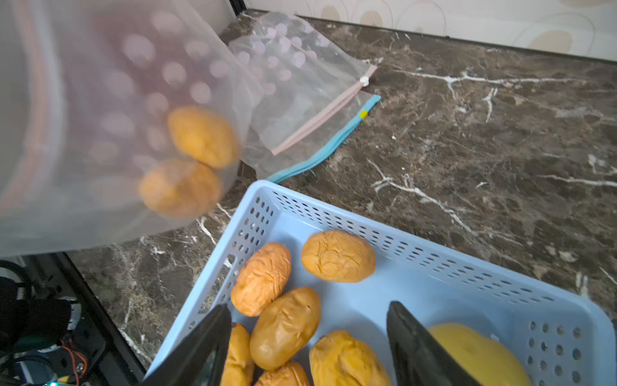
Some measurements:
**Suppose the smooth yellow potato seen at column 477, row 351 gets nudged to the left in the picture; would it end up more centred?
(A) no (B) yes**
B

**Suppose the picture is rotated 180 degrees. Which side of the gripper would the smooth yellow potato seen at column 477, row 351 then be on, left or right?
(A) right (B) left**
B

